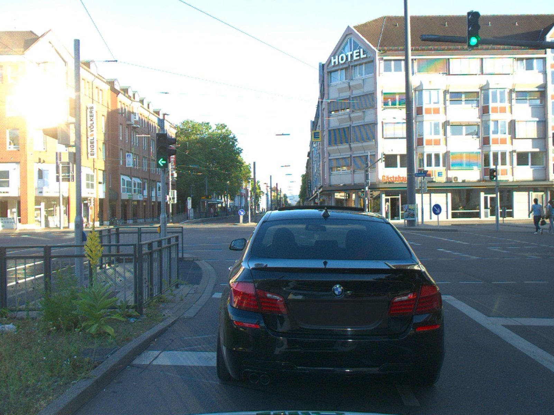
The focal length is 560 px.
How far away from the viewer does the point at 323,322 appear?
383cm

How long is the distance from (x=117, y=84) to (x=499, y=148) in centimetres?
5059

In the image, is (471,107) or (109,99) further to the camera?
(109,99)

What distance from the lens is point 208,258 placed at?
641 inches

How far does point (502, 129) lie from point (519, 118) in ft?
9.33

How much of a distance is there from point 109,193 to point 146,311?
66.1 meters

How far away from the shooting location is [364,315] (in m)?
3.83

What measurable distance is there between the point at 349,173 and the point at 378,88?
8883mm

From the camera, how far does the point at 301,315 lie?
3.82 m

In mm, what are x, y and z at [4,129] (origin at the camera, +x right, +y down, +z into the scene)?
(-27566, -7490, 56234)

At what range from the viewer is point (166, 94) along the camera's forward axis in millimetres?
24493

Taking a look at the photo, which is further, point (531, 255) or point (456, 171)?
point (456, 171)

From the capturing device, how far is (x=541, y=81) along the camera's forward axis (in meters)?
56.9

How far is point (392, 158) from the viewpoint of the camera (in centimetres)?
6329

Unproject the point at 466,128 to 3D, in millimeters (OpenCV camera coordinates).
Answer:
(20632, -8168, 60942)

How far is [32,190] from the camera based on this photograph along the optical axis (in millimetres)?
56652

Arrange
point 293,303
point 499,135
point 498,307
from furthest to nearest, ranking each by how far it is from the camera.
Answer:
point 499,135 > point 498,307 > point 293,303

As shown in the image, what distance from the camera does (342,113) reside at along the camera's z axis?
2356 inches

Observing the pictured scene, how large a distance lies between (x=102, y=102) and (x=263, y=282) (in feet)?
229

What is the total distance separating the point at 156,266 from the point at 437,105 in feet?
172

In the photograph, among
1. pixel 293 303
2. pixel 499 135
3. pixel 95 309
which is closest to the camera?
pixel 293 303

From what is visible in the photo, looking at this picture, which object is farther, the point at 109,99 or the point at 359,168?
the point at 109,99

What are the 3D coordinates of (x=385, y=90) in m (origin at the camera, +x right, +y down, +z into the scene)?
(11.00, -11.34, 56.61)
